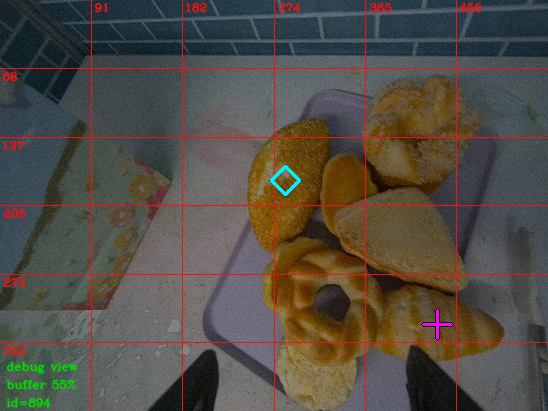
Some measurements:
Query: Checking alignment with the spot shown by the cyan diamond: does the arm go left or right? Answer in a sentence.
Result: The spot shown by the cyan diamond is positioned to the gripper's left.
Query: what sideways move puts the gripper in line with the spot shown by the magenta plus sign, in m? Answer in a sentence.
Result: The side offset from the fingertips to the spot shown by the magenta plus sign works out to 0.122 metres to the right.
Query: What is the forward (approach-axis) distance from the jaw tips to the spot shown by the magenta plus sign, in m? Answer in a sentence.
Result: Along where the gripper points, the separation between its tips and the spot shown by the magenta plus sign is 0.096 metres.
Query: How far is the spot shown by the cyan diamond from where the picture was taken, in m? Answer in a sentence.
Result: Along the camera's viewing axis, the spot shown by the cyan diamond is 0.282 metres out.
